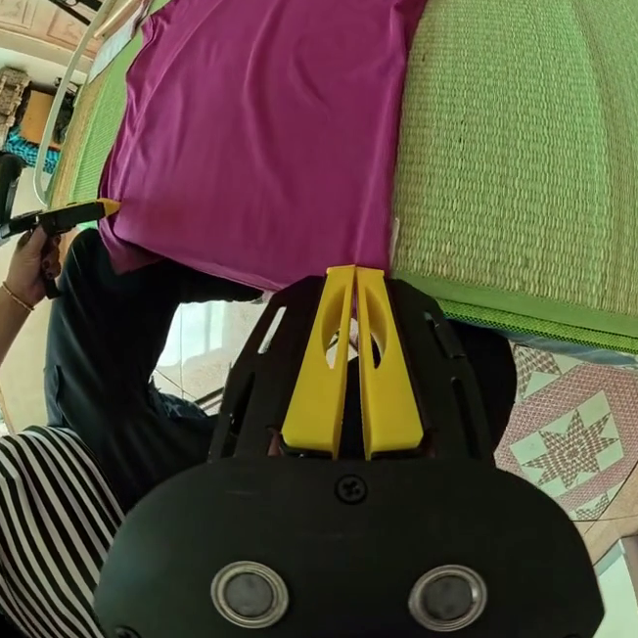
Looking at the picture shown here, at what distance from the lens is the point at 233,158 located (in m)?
0.204

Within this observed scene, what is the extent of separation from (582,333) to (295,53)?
1.001 feet

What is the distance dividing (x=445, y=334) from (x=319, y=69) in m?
0.218

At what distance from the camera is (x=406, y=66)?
13.1 cm

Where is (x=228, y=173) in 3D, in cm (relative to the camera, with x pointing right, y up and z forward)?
(-8.1, 12.1, 20.8)

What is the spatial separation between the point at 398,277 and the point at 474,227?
0.054 m

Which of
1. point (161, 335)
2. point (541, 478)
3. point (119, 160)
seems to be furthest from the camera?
point (541, 478)

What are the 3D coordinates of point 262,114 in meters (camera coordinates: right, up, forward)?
(-0.052, 0.166, 0.186)

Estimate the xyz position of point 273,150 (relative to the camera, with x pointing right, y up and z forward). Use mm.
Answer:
(-38, 128, 185)

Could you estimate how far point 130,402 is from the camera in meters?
0.270

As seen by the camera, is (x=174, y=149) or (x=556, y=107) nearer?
(x=556, y=107)

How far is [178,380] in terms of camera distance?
128.0 centimetres

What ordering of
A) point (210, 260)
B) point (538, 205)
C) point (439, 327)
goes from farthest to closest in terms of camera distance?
point (210, 260) → point (538, 205) → point (439, 327)

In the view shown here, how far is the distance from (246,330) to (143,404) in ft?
2.481

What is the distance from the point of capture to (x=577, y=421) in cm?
46.4

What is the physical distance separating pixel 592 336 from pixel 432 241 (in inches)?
4.54

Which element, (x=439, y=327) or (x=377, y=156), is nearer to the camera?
(x=439, y=327)

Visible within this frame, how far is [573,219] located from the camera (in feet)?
0.345

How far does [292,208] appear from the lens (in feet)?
0.599

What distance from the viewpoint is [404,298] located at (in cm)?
9.7

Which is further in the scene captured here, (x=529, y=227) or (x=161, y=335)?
(x=161, y=335)

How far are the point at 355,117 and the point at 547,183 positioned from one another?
132 millimetres

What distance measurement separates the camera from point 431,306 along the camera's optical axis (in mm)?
92
